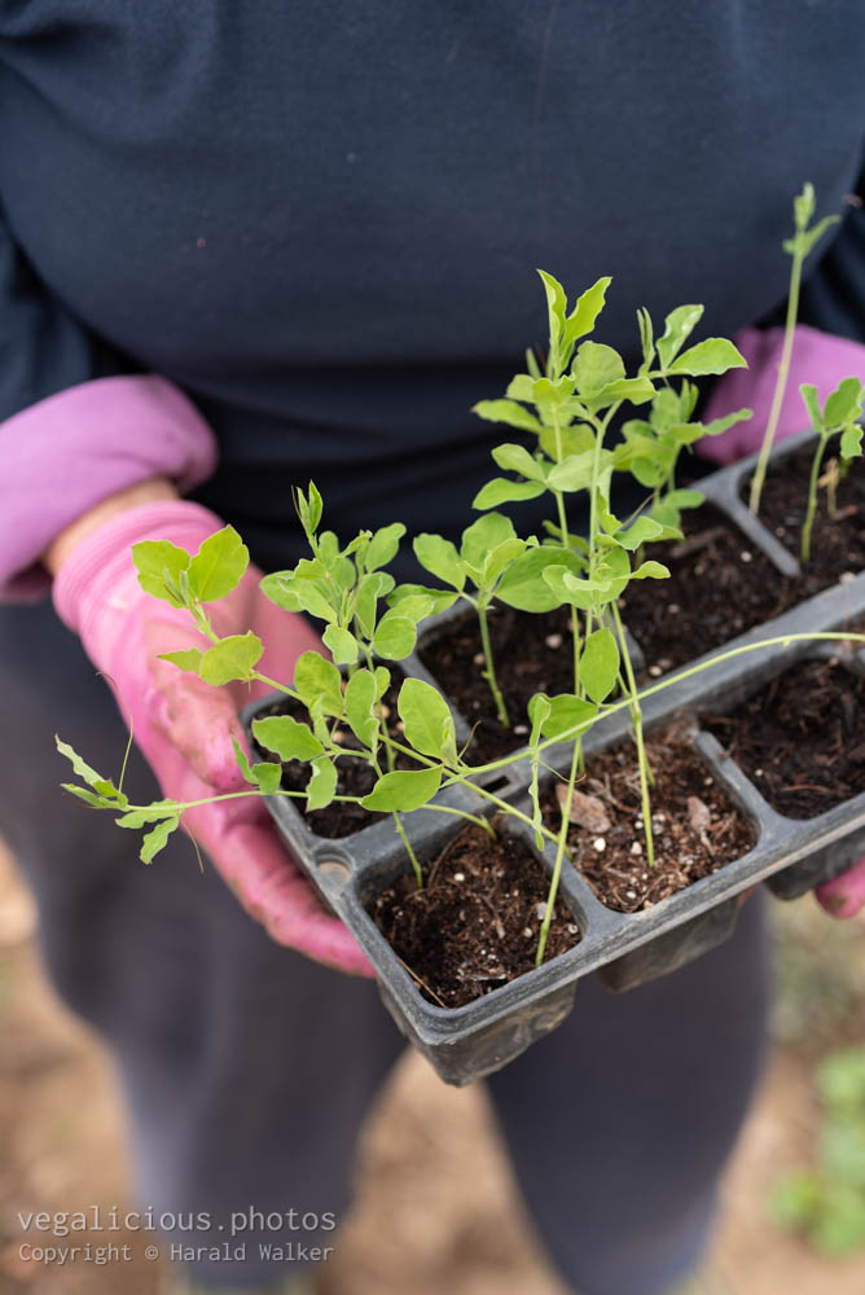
the small green sprout at (798, 254) distance from lens ... 62.5 centimeters
the small green sprout at (798, 254) longest dimension ... 11.8 centimeters
the green leaf at (554, 308) maximum length ... 2.4 centimeters
far object the pink glove at (198, 710) vs the green leaf at (554, 308) ... The pink glove
est. distance the pink glove at (198, 710) to the green leaf at (554, 308) ... 20.1 centimeters
